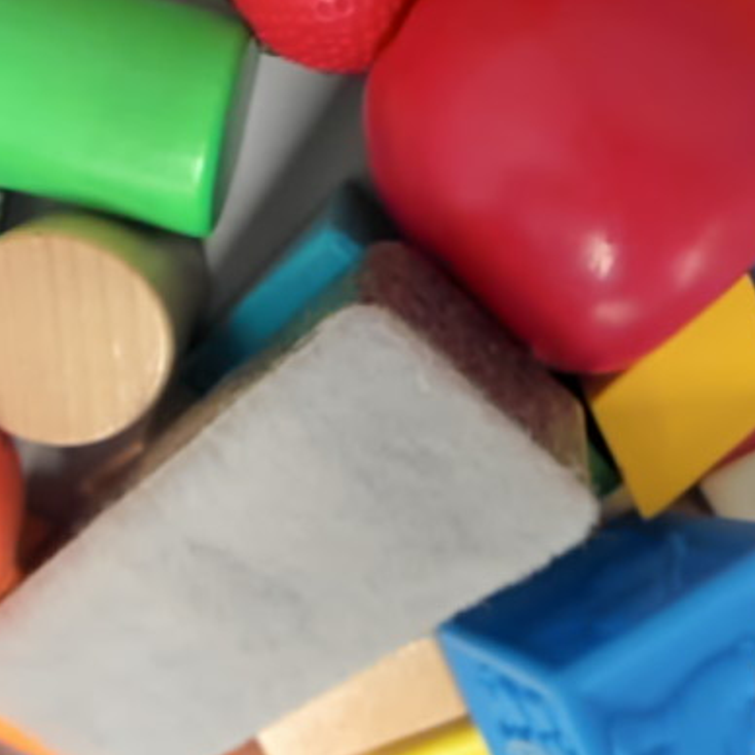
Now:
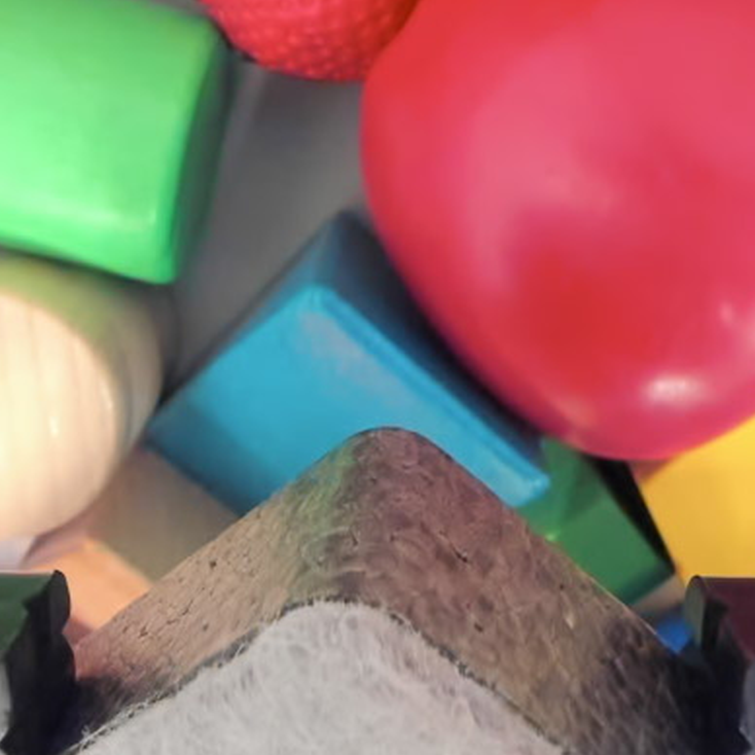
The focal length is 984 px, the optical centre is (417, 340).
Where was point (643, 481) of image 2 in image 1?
[593, 400]
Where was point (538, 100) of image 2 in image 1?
[504, 84]
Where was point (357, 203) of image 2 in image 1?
[360, 173]
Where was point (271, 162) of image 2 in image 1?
[288, 141]
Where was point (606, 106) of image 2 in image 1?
[556, 88]
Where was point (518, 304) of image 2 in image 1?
[490, 243]
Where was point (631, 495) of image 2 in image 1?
[586, 418]
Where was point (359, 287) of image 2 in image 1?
[364, 235]
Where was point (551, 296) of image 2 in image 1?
[515, 236]
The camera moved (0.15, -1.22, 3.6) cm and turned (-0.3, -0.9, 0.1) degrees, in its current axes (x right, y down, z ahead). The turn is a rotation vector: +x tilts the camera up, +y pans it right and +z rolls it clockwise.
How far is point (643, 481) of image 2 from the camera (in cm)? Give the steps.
Same point in image 1: (593, 400)
Lens distortion: small
Corrected for the turn = (593, 400) rotated by (0.3, 0.9, -0.1) degrees = (609, 395)
Shift in y = 395 - 481 = -86 px
Pixels from centre = 395 - 340 = 55 px
Depth = (focal length * move down - pixels from centre * move ahead) / shift = (984 * (-1.22) - 55 * 3.6) / (-86) = (-1200.48 - 198) / (-86) = -1398.48 / (-86) = 16.3 cm
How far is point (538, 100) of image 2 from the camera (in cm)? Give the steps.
Same point in image 1: (504, 84)
Lens distortion: small
Corrected for the turn = (504, 84) rotated by (0.3, 0.9, -0.1) degrees = (519, 78)
Shift in y = 78 - 100 = -22 px
Pixels from centre = 78 - 340 = -262 px
Depth = (focal length * move down - pixels from centre * move ahead) / shift = (984 * (-1.22) - (-262) * 3.6) / (-22) = (-1200.48 - (-943.2)) / (-22) = -257.28 / (-22) = 11.7 cm
